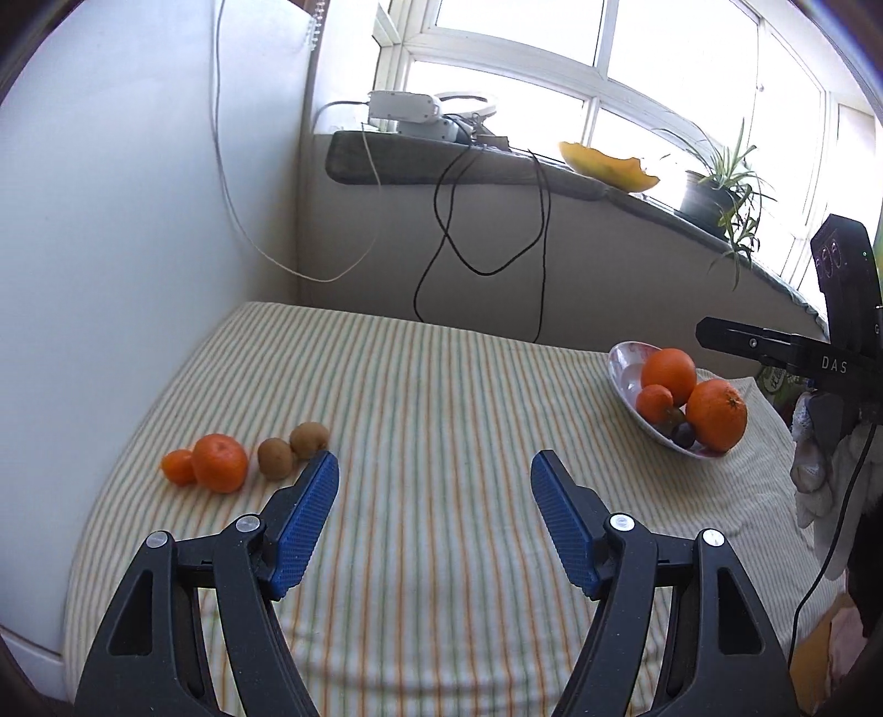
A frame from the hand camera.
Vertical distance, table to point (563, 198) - 148 mm.
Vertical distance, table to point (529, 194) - 139 mm.
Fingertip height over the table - 88 mm.
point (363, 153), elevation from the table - 160 mm.
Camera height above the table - 196 mm.
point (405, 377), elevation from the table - 0 mm.
